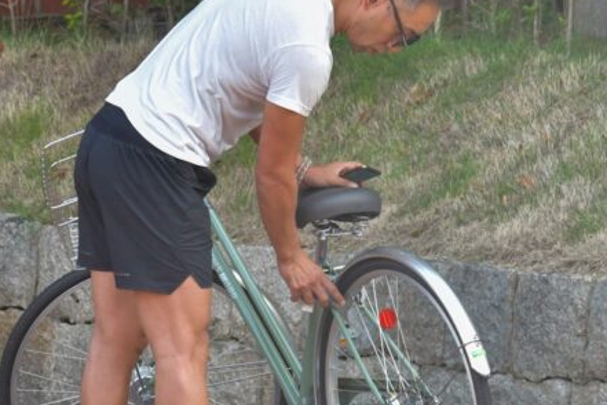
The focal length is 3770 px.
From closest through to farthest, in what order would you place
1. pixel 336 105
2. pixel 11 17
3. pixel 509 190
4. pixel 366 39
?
pixel 366 39
pixel 509 190
pixel 336 105
pixel 11 17

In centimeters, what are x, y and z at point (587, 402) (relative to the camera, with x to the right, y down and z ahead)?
(86, 61, 1147)

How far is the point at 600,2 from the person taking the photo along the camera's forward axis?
17.6 metres

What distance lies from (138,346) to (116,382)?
120 millimetres

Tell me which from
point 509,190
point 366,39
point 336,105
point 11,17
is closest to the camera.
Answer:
point 366,39

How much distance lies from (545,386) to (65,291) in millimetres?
1528

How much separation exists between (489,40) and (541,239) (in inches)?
174

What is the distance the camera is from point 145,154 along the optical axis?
9.95m

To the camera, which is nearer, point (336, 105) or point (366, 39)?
point (366, 39)

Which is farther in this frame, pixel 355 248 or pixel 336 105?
pixel 336 105

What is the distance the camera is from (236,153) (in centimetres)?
1533

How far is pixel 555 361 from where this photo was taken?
11.6 meters

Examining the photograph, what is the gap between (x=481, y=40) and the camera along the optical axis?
16.5 metres

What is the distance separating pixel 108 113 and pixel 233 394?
285 centimetres

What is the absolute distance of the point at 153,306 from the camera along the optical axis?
32.9 ft

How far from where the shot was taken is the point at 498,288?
1189cm

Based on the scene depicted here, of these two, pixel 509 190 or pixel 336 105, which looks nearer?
pixel 509 190

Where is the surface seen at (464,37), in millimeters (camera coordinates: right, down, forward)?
(721, -737, 16918)

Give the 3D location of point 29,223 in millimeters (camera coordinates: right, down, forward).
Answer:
(-1078, 84, 14847)

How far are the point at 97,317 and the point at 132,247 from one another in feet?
2.53

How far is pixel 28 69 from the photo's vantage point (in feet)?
58.4

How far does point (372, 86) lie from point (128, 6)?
3479 millimetres

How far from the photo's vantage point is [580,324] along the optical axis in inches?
453
